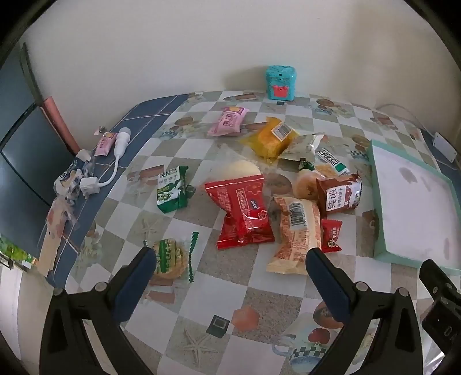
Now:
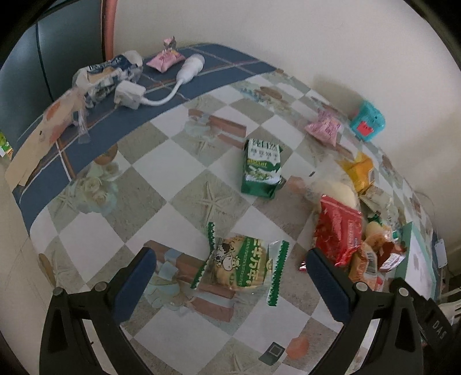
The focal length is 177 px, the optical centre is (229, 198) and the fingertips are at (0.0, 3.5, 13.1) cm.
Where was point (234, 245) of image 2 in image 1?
[155, 248]
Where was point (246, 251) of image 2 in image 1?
[162, 249]
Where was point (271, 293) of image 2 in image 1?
[189, 272]
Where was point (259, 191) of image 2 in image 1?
[173, 206]
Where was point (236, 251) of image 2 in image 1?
[157, 251]
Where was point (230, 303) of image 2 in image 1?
[171, 289]
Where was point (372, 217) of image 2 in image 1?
[301, 166]
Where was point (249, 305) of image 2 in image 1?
[185, 288]
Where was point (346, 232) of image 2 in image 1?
[236, 201]
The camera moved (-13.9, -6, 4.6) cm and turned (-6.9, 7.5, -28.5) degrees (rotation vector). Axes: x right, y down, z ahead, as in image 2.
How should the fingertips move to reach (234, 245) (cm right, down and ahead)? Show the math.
In image 1: (155, 248)
Lens distortion: too large to triangulate
Depth ≈ 14.9 cm
Right of the camera = (x - centre x) · depth / focal length = (234 - 229) · 14.9 / 177 = 0.4 cm
Down from the camera = (y - centre y) · depth / focal length = (245 - 198) · 14.9 / 177 = 4.0 cm
From the fingertips = (right, down, depth) - fingertips = (0.4, 4.0, 14.9) - (0.0, 3.5, 13.1) = (0.4, 0.5, 1.8) cm
Between the fingers? no
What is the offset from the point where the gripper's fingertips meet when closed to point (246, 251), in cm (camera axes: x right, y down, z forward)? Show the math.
In image 1: (162, 249)
Lens distortion: too large to triangulate
Depth ≈ 14.8 cm
Right of the camera ≈ 1.5 cm
Down from the camera ≈ 4.6 cm
From the fingertips = (right, down, depth) - fingertips = (1.5, 4.6, 14.8) - (0.0, 3.5, 13.1) = (1.5, 1.1, 1.7) cm
Between the fingers? maybe
